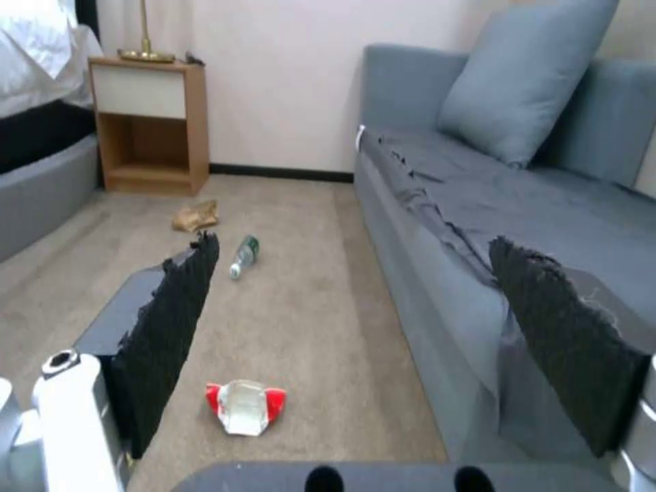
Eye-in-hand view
Prompt: What is the depth value of point [137, 200]? (in cm)
Response: 146.2 cm

Prompt: What depth does the camera see point [472, 36] at? (in cm)
Response: 175.4 cm

Prompt: Depth of point [624, 377] from the viewer? (in cm)
Response: 7.1 cm

Prompt: does the camera sit more than 46 cm from point [266, 312]
Response: Yes

Prompt: depth from camera for point [516, 156]
(in cm)
Response: 112.2 cm

Prompt: Need depth of point [593, 74] from the camera. (in cm)
Response: 110.3 cm

